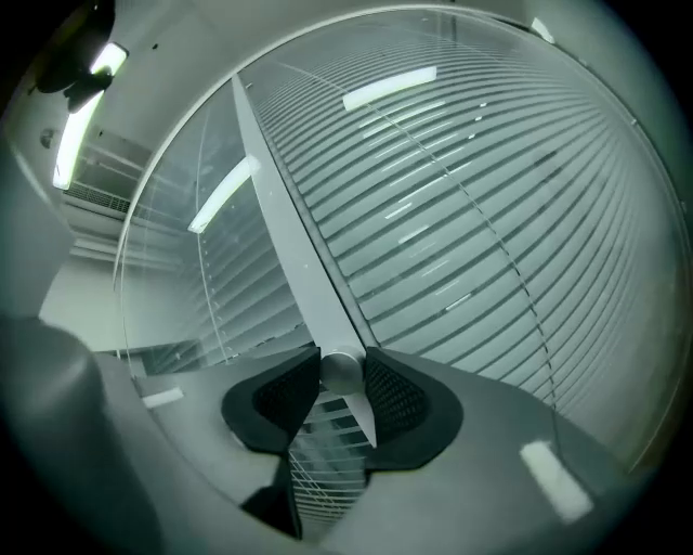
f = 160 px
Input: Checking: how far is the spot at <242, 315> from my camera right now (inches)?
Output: I'd say 7.0 inches.
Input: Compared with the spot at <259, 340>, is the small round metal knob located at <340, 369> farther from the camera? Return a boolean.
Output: False
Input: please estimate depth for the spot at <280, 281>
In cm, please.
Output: Its depth is about 16.5 centimetres.
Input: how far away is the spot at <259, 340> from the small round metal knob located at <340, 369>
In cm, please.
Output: Roughly 11.3 centimetres in a straight line.
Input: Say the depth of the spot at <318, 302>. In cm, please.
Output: That's 11.8 centimetres.
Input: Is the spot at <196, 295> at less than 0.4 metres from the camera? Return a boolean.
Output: True
